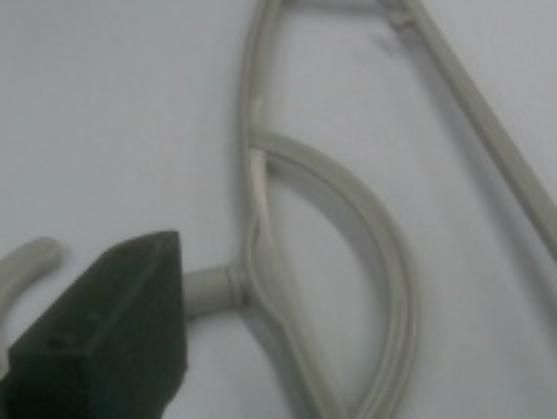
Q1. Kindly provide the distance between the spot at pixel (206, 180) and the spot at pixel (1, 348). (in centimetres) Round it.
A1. Just about 8 centimetres.

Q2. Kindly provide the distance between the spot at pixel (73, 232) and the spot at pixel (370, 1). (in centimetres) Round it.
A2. Just about 18 centimetres.

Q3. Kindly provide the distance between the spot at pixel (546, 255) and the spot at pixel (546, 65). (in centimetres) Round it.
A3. Just about 11 centimetres.

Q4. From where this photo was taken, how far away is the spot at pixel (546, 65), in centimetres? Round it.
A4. Roughly 28 centimetres from the viewpoint.

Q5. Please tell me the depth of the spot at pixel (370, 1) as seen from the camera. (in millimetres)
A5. About 301 millimetres.

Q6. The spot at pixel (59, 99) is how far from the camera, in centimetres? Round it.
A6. 25 centimetres.

